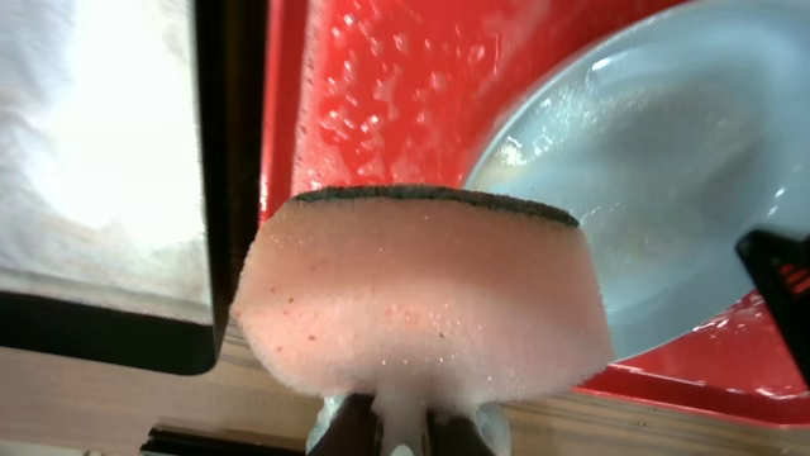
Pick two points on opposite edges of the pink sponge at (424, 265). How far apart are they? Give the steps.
Actual size ≈ 3.9 cm
Opposite edges: (419, 405), (428, 186)
Size in pixels = √((428 − 419)² + (405 − 186)²) = 219 px
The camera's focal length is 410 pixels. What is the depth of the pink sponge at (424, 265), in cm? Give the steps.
Distance = focal length × actual size ÷ size in pixels = 410 × 3.9 ÷ 219 = 7.3 cm
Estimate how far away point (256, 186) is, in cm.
21.4
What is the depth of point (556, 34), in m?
0.165
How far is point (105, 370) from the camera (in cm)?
30.9
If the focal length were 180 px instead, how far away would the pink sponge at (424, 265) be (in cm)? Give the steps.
Distance = focal length × actual size ÷ size in pixels = 180 × 3.9 ÷ 219 = 3.2 cm
